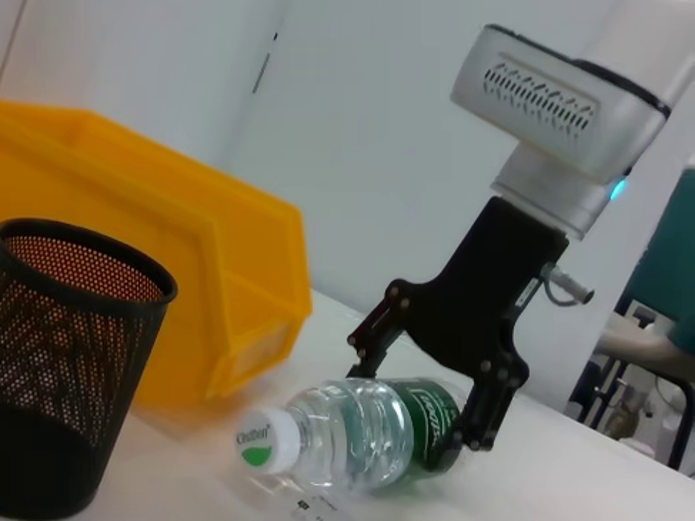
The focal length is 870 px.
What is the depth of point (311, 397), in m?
0.47
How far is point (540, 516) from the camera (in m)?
0.56
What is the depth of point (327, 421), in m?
0.47
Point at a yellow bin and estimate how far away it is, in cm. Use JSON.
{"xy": [30, 162], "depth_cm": 50.3}
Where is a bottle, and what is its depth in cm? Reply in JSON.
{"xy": [354, 434], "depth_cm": 47.3}
